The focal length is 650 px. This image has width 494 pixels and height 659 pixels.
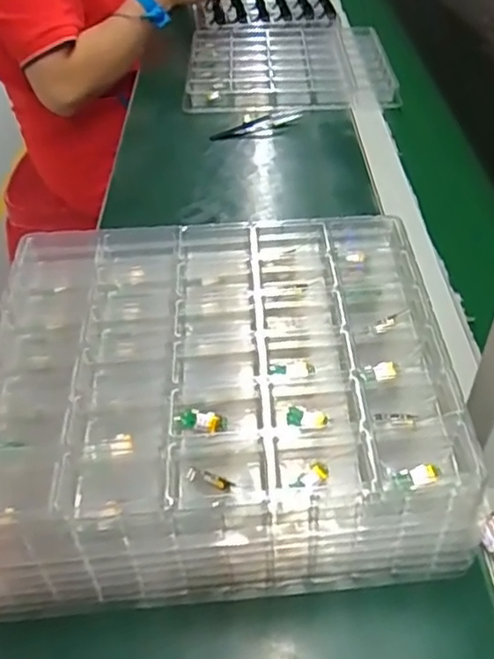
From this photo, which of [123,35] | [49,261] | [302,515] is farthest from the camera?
[123,35]

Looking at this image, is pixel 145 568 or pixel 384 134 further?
pixel 384 134

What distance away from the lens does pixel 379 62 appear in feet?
2.923

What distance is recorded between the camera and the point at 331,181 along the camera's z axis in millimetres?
711

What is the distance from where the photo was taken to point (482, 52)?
109.0 centimetres

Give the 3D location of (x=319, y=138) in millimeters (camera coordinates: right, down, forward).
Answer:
(89, -236, 783)

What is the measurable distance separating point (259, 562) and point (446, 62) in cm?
100.4

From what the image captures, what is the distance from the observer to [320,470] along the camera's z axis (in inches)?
14.99

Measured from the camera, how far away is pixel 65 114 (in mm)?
931

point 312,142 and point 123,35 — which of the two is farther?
point 123,35

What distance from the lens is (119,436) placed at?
409 mm

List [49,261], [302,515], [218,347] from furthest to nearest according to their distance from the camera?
1. [49,261]
2. [218,347]
3. [302,515]

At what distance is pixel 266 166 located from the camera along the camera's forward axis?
74.7 cm

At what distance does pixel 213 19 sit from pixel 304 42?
170 millimetres

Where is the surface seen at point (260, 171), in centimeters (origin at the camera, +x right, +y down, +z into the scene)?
(1.5, -18.3, 73.8)

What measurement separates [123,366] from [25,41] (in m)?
0.593

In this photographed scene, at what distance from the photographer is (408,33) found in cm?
110.1

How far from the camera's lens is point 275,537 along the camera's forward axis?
370 mm

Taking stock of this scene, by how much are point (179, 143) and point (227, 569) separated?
1.938 ft

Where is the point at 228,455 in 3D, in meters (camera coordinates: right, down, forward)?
(-0.010, 0.074, 0.392)

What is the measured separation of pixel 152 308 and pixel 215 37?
2.179 feet

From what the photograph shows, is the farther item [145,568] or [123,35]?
[123,35]

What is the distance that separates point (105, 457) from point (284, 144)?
49.9 cm
